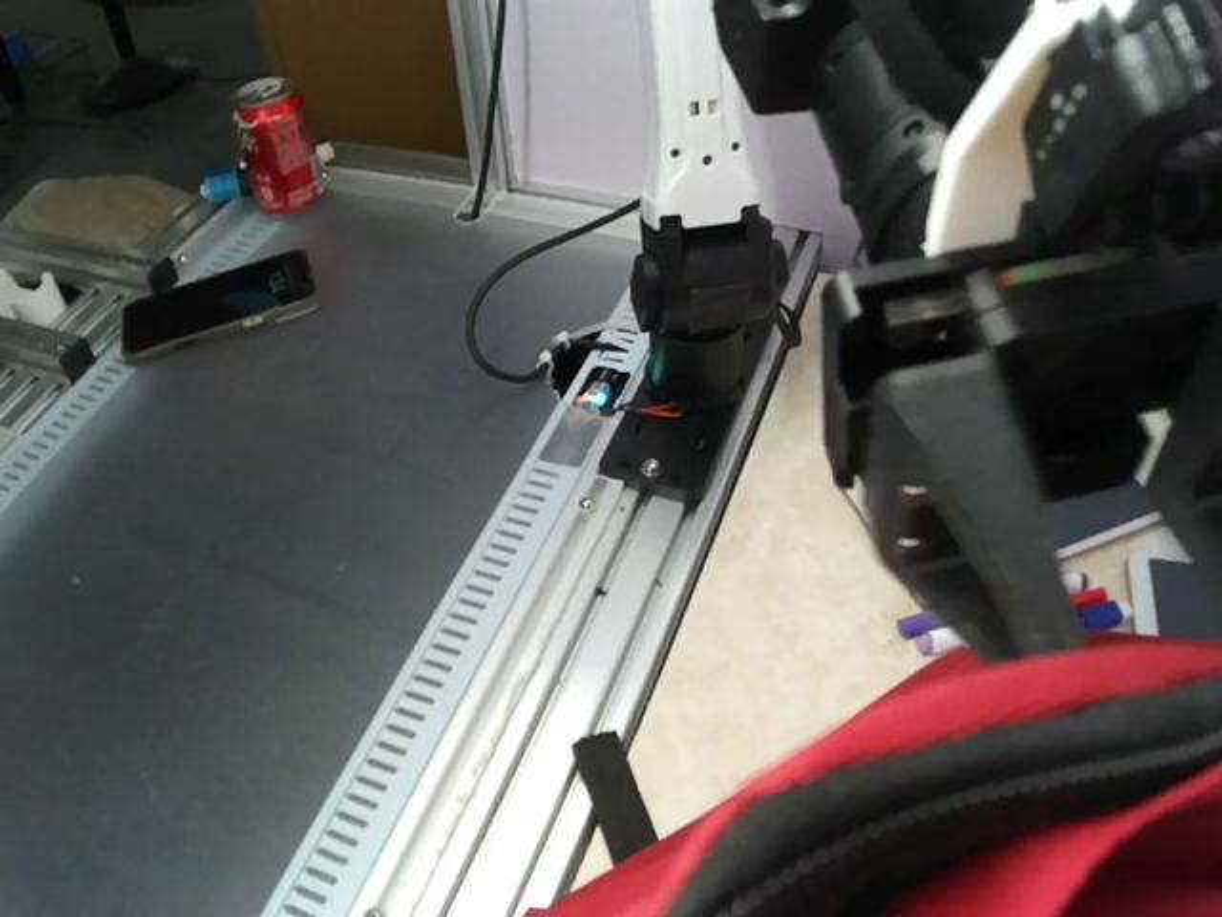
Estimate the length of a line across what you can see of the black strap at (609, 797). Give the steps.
True size ≈ 2.4 cm
Endpoints: (592, 804), (637, 787)
Apparent size = √((637 - 592)² + (804 - 787)²) = 48 px
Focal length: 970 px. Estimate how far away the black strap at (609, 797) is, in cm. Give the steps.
Distance = focal length × true size / apparent size = 970 × 2.4 / 48 = 48.5 cm
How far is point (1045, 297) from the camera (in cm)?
17.9
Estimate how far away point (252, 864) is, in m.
0.451
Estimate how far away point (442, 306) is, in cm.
75.0
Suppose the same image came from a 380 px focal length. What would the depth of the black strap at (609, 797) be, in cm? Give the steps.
Distance = focal length × true size / apparent size = 380 × 2.4 / 48 = 19.0 cm
